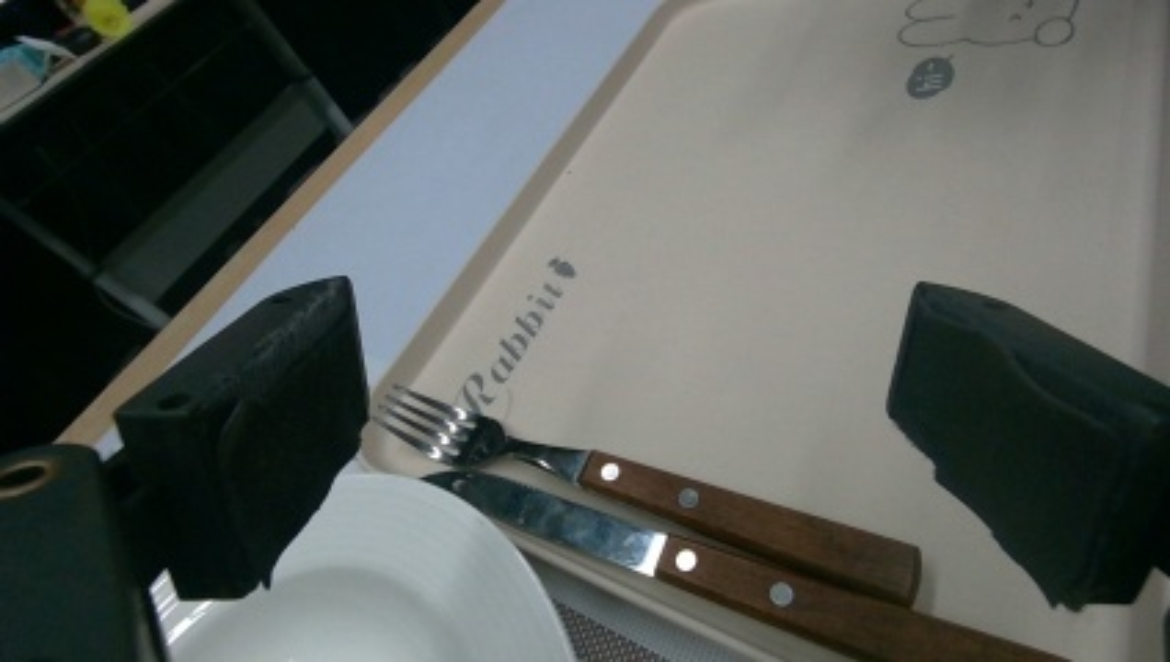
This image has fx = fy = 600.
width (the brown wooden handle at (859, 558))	0.6 inches
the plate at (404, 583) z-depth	7.3 inches
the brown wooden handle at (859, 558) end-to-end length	3.8 inches
